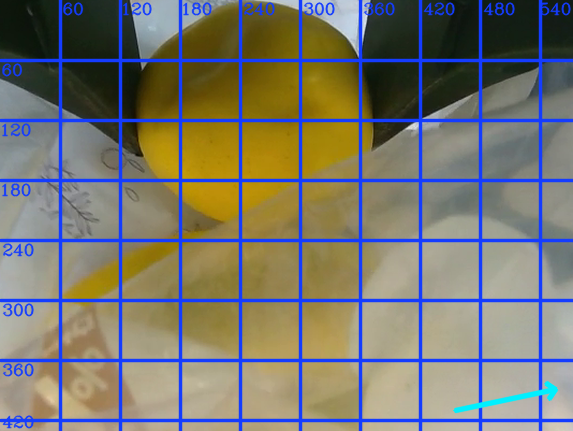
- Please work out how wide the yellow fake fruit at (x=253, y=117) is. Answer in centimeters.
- 6.6 cm, roughly.
